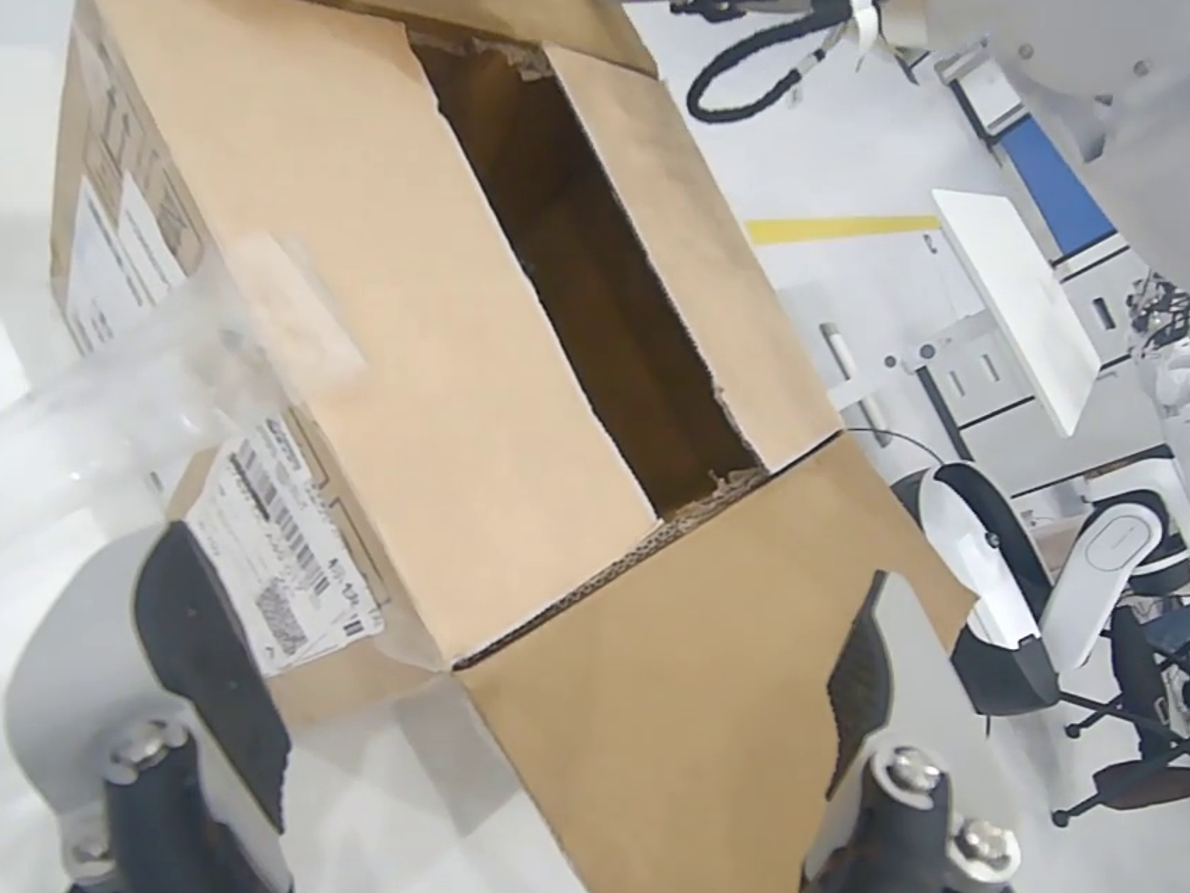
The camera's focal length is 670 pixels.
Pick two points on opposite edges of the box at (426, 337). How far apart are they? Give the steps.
Physical size ≈ 31.5 cm
Opposite edges: (164, 490), (708, 174)
Apparent size = √((708 - 164)² + (490 - 174)²) = 629 px
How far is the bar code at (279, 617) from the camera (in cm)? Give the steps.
Physical size ≈ 2.8 cm
Opposite edges: (265, 584), (295, 654)
Apparent size = √((295 - 265)² + (654 - 584)²) = 76 px
Distance from the camera = focal length · physical size / apparent size = 670 · 2.8 / 76 = 24.7 cm
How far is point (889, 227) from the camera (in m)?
3.319
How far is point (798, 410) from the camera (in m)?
0.335
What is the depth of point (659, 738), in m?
0.214
